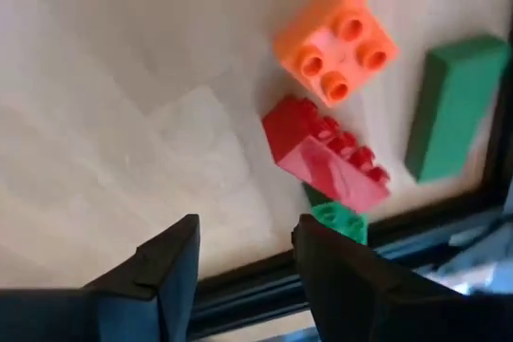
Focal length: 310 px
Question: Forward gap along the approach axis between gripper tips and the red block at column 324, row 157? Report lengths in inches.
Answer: That'd be 1.2 in.

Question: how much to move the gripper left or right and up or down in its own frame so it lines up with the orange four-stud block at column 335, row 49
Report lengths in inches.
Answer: In the gripper's own frame, pointing the fingers straight at the orange four-stud block at column 335, row 49 calls for a shift of 1.2 in to the right and 2.3 in up.

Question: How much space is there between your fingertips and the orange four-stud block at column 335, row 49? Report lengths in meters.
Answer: The fingertips are 0.070 m from the orange four-stud block at column 335, row 49.

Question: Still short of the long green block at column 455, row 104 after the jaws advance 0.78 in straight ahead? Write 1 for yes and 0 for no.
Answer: 1

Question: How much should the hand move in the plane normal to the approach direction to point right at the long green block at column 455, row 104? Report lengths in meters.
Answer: The alignment correction needed for the long green block at column 455, row 104 in the tool frame is 0.096 m to the right and 0.036 m up.

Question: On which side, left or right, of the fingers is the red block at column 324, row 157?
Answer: right

